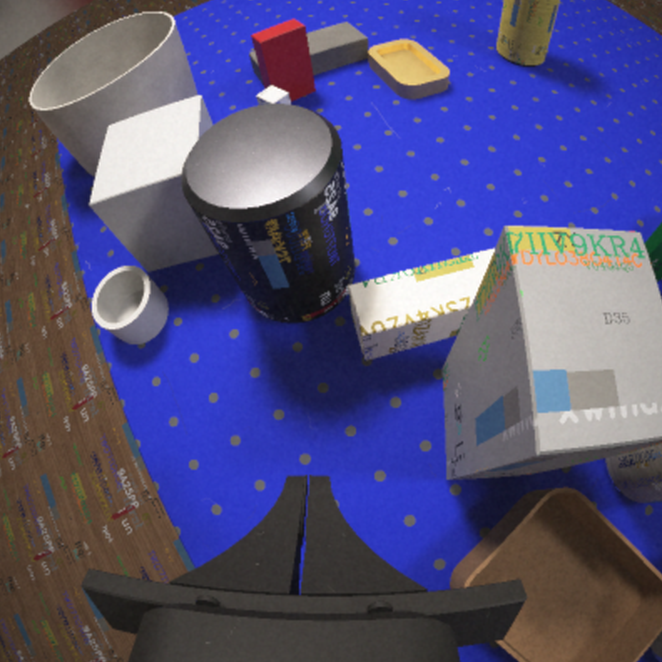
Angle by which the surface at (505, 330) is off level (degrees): 90
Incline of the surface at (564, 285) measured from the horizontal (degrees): 0
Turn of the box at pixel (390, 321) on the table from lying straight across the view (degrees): 14
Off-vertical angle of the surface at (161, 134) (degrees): 90
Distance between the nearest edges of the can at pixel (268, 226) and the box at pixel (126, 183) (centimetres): 1.1
